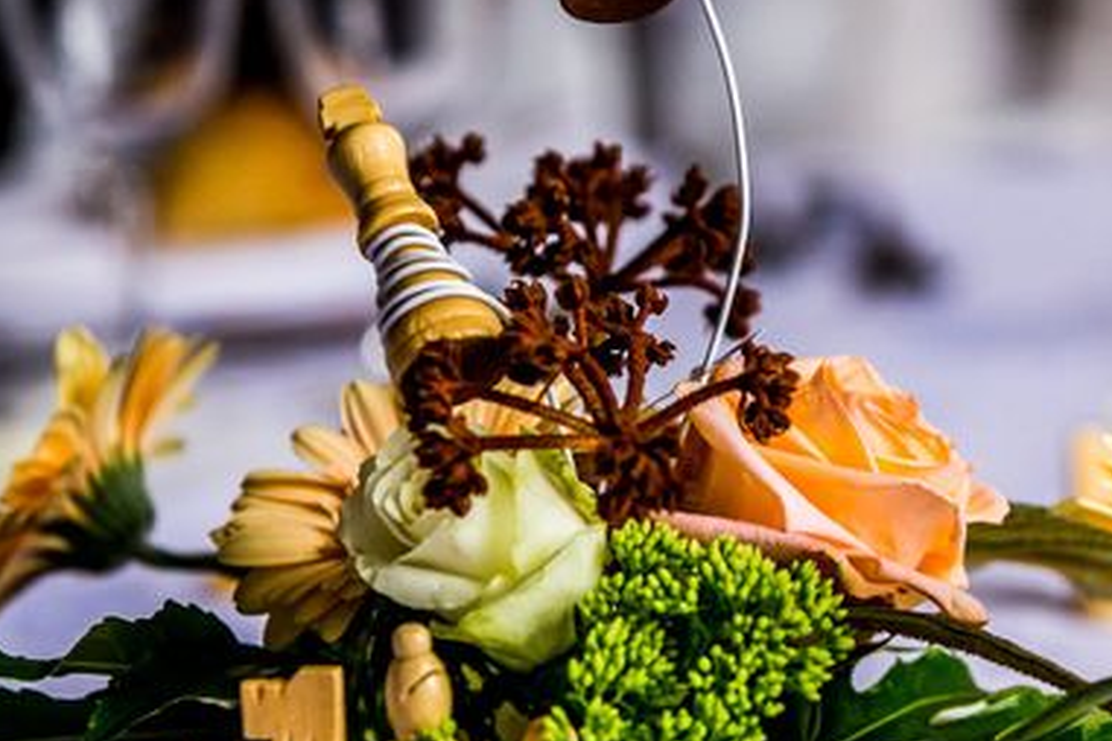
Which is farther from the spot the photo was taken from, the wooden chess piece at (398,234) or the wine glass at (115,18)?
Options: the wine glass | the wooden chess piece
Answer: the wine glass
